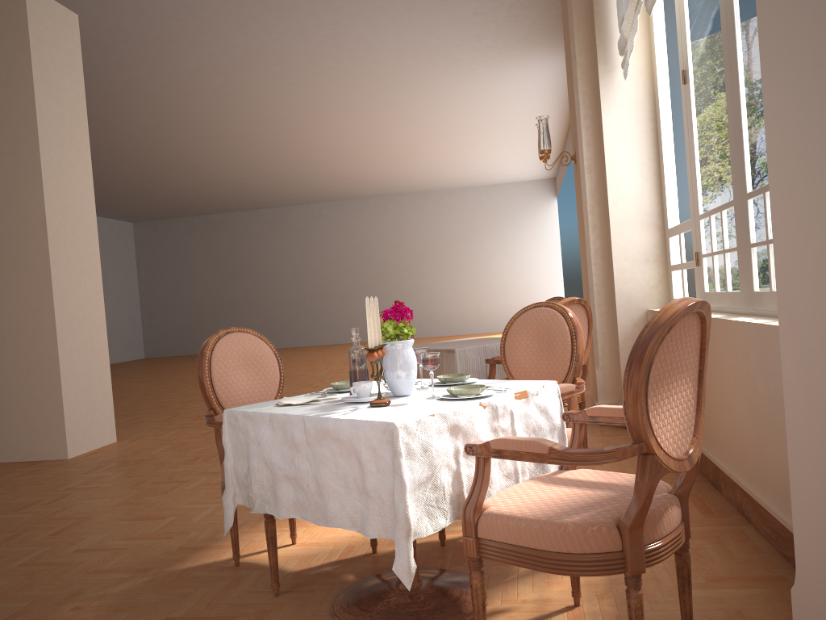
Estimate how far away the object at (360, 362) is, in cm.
231.2
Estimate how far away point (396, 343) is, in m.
2.201
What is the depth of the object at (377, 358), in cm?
208.4
